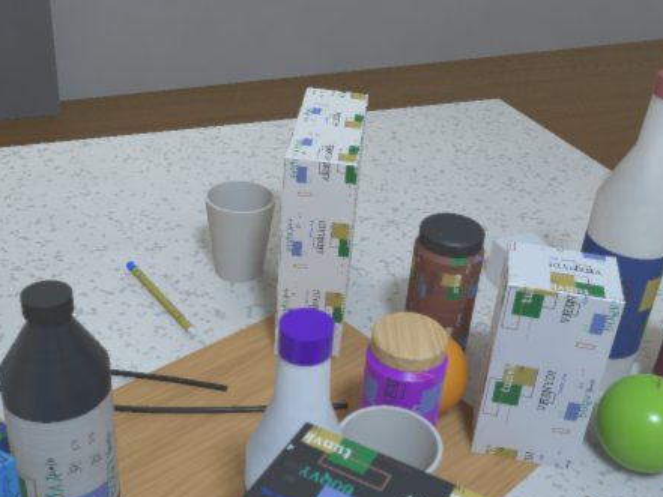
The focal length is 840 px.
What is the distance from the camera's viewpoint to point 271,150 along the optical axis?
3.863ft

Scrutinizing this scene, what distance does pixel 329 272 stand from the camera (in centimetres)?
74.0

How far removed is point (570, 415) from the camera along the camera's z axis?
66.0 cm

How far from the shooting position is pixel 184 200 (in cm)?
103.7

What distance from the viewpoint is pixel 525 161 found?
3.997 feet

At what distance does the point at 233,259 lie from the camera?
2.864 feet

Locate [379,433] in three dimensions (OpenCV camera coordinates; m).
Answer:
(0.034, 0.131, 0.596)

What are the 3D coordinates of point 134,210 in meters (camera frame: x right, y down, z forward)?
(-0.229, -0.044, 1.006)

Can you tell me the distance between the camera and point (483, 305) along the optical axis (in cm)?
88.8

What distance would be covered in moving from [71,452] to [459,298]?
34.8cm

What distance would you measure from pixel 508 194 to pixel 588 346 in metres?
0.520

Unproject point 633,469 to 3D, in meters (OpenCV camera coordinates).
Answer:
(0.249, 0.182, 0.673)

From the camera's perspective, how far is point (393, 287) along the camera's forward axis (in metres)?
0.906

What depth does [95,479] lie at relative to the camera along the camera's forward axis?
586 millimetres
